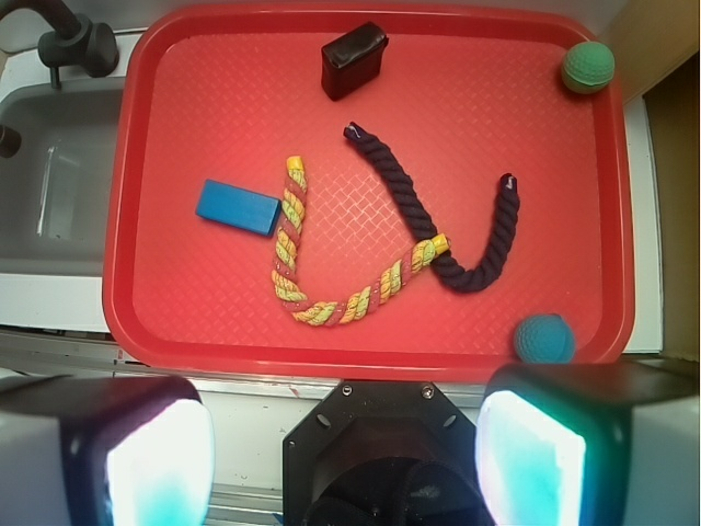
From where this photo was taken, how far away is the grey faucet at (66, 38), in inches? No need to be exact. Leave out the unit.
11
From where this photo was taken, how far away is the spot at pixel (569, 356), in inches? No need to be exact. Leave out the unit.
10
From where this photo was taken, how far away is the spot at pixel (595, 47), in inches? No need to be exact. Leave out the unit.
10
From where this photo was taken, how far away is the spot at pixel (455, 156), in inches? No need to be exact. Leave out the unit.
11
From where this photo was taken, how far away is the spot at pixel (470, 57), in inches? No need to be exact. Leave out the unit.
11
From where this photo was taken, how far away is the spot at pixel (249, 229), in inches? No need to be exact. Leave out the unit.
11
